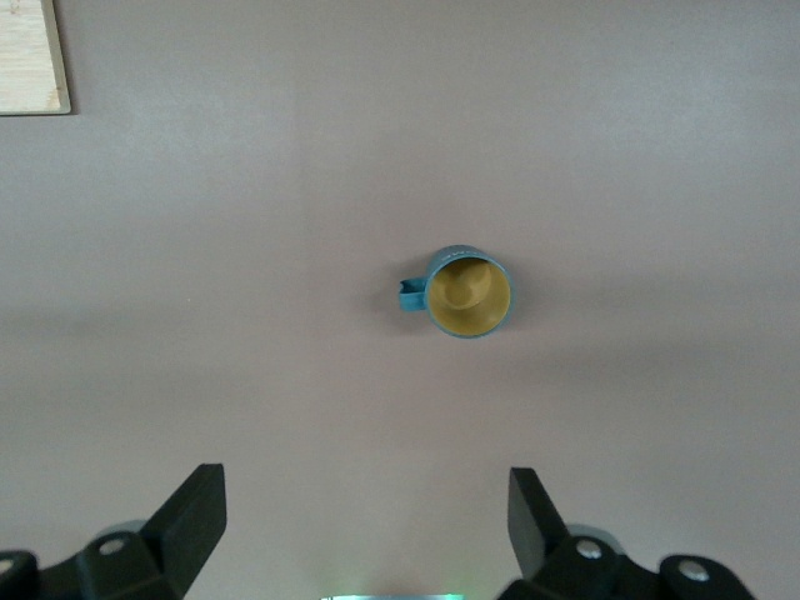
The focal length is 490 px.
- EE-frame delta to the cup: right 8.5 cm, then up 2.8 cm, then forward 38.7 cm
